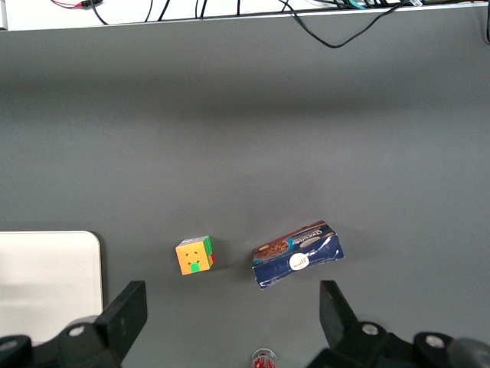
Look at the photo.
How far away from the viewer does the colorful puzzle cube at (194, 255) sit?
56 centimeters.

